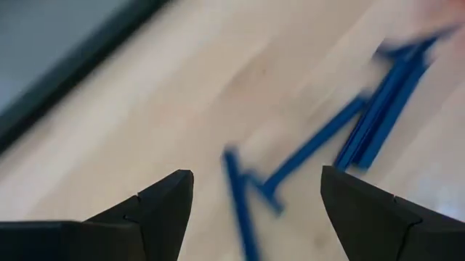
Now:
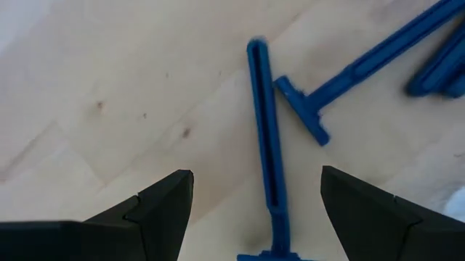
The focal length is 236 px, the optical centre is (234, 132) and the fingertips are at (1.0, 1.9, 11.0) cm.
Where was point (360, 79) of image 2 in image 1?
[300, 162]
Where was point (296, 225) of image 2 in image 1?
out of view
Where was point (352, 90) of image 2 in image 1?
[296, 171]
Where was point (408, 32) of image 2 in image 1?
[328, 127]
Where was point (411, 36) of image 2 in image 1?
[331, 130]
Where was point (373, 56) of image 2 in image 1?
[306, 147]
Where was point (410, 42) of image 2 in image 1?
[330, 134]
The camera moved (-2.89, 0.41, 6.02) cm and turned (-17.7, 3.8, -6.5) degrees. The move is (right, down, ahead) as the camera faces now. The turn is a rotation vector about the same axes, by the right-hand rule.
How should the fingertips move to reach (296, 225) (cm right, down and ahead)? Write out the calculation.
In image 1: out of view, so can't triangulate
Depth ≈ 12.6 cm
Right of the camera = (x − centre x) × depth / focal length = (296 − 234) × 12.6 / 236 = 3.3 cm
Down from the camera = (y − centre y) × depth / focal length = (225 − 132) × 12.6 / 236 = 5.0 cm
From the fingertips = (right, down, depth) − fingertips = (3.3, 5.0, 12.6) − (1.0, 1.9, 11.0) = (2.3, 3.1, 1.6) cm
If I closed now, would that point be between the fingertips? no
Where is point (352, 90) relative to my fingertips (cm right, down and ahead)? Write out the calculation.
In image 1: (296, 171)
Lens distortion: small
Corrected for the turn = (296, 171) rotated by (17.7, -3.8, 6.5) degrees = (279, 103)
Parallax in x = 279 − 352 = -73 px
Pixels from centre = 279 − 234 = 45 px
Depth = (focal length × move right − pixels from centre × move ahead) / parallax = (236 × (-2.89) − 45 × 6.02) / (-73) = (-682.04 − 270.9) / (-73) = -952.94 / (-73) = 13.1 cm
Right of the camera = (x − centre x) × depth / focal length = (352 − 234) × 13.1 / 236 = 6.5 cm
Down from the camera = (y − centre y) × depth / focal length = (90 − 132) × 13.1 / 236 = -2.3 cm
From the fingertips = (right, down, depth) − fingertips = (6.5, -2.3, 13.1) − (1.0, 1.9, 11.0) = (5.5, -4.2, 2.1) cm
If I closed now, would that point be between the fingertips? no
